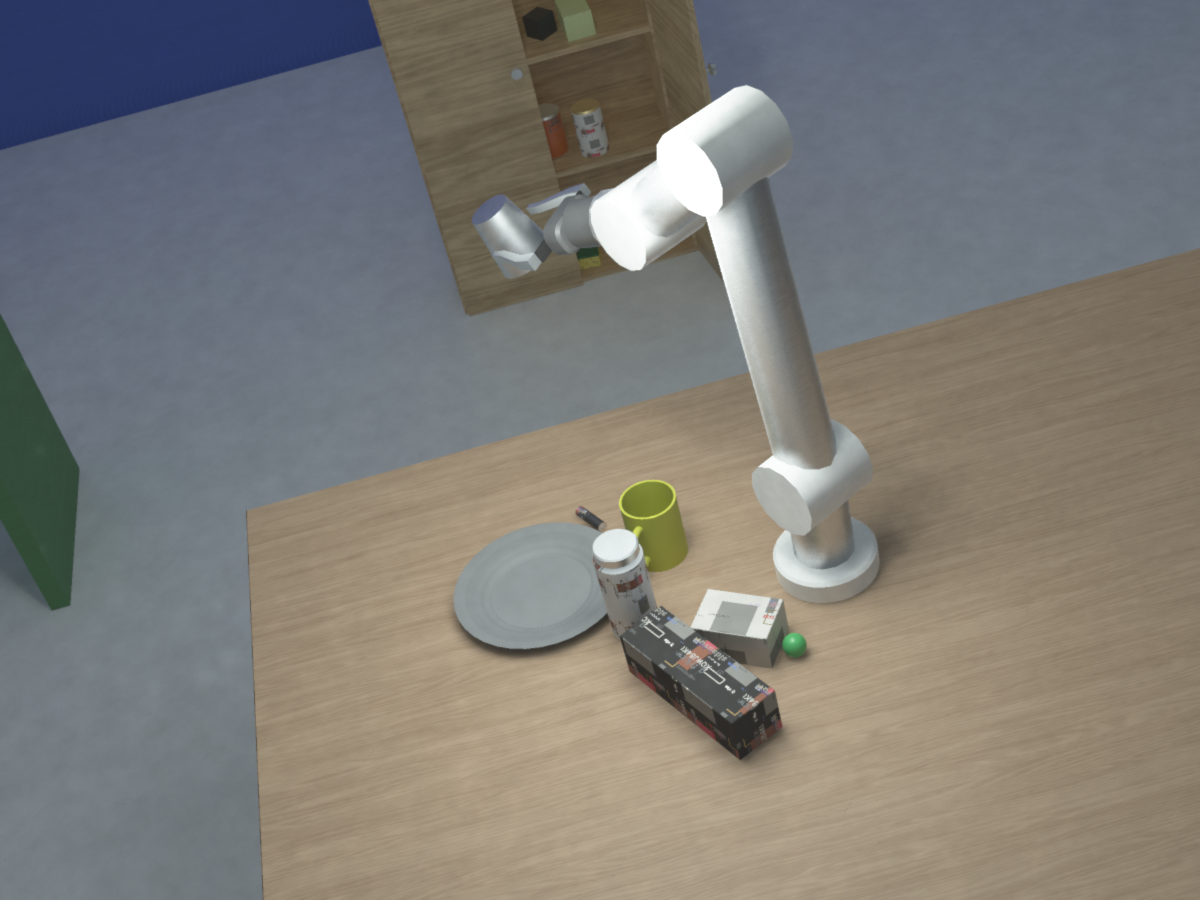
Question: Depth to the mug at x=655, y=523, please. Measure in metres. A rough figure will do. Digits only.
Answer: 2.3

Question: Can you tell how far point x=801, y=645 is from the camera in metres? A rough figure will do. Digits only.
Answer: 2.2

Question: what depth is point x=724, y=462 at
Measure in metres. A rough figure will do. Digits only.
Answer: 2.5

